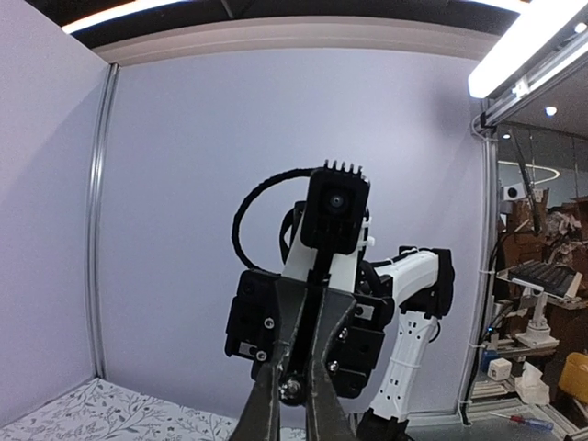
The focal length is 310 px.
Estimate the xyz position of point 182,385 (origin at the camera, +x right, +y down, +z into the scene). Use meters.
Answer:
(-0.294, 0.456, 0.728)

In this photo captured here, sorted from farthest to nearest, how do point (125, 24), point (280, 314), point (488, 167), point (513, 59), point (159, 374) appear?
point (125, 24) > point (159, 374) > point (488, 167) > point (513, 59) > point (280, 314)

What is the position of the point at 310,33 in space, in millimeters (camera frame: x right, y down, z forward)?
(126, -1170, 1777)

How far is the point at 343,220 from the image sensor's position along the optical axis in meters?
0.179

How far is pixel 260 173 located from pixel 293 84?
235mm

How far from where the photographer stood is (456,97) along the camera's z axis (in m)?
0.663

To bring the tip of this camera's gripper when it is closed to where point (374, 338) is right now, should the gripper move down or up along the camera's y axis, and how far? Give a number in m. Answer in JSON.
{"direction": "down", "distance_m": 0.025}

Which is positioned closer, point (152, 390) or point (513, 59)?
point (513, 59)

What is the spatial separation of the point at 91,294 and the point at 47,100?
0.538 meters

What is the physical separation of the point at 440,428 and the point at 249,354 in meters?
0.676

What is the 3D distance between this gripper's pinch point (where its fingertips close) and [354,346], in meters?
0.102

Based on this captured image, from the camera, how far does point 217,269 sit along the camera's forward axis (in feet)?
2.384

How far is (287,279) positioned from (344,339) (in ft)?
0.169

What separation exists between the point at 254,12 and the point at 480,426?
2786 mm

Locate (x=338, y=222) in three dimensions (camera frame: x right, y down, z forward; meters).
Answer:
(0.027, 0.004, 0.180)

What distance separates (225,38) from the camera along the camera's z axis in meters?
1.856

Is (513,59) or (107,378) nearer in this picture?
(513,59)

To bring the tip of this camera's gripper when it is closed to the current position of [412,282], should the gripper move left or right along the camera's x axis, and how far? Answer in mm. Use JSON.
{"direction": "right", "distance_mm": 165}

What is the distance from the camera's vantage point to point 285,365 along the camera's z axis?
4.70 inches

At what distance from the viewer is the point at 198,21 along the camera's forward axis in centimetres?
224.1

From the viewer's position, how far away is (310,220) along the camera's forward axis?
0.597 feet

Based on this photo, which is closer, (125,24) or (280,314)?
(280,314)

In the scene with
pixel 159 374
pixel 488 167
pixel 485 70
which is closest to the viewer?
pixel 485 70

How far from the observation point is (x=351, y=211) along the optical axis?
177 millimetres

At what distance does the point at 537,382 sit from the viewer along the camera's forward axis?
1.948ft

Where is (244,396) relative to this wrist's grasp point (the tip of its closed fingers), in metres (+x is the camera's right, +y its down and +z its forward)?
(-0.119, 0.407, 0.611)

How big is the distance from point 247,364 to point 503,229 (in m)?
0.699
